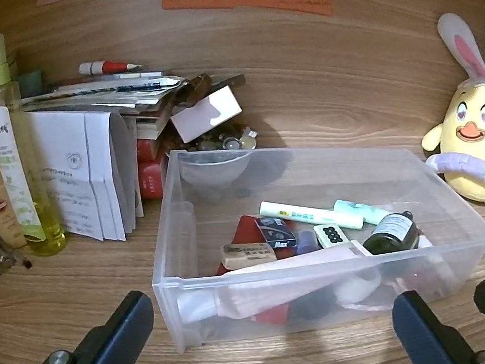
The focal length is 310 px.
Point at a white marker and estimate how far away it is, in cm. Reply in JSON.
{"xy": [313, 216], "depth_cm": 31.0}
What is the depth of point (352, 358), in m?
0.20
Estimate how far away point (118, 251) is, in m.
0.27
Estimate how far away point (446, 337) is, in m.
0.08
